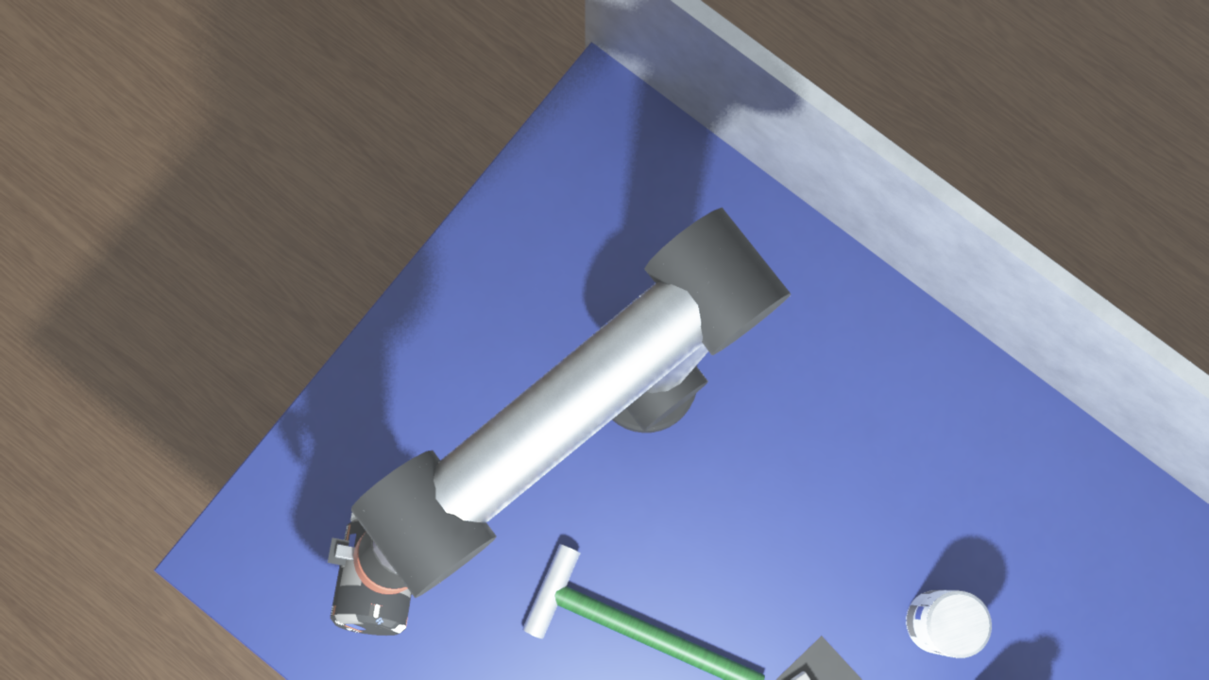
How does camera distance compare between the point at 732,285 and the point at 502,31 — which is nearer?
the point at 732,285

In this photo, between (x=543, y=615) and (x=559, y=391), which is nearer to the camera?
(x=559, y=391)

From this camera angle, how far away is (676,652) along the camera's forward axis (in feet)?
5.42

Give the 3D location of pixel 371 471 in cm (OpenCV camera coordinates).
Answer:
(-28.4, 16.0, 170.7)

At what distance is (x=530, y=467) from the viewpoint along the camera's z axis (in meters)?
1.30

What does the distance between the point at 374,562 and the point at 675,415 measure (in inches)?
17.73

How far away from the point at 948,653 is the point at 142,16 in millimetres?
1831

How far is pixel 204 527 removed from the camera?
1.69 m

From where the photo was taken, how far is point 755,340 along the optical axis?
1740mm

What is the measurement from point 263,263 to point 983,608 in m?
1.43

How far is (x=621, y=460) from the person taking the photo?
1713mm

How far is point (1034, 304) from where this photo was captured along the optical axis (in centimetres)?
154.8

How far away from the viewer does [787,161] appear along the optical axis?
66.54 inches

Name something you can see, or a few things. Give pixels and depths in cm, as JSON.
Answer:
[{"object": "hammer", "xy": [621, 622], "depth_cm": 165.6}]

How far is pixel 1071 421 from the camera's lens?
1.73 m

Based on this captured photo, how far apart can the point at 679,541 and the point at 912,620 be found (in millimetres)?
289

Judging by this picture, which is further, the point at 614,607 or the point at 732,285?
the point at 614,607

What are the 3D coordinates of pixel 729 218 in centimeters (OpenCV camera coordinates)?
(11.7, -11.4, 131.5)
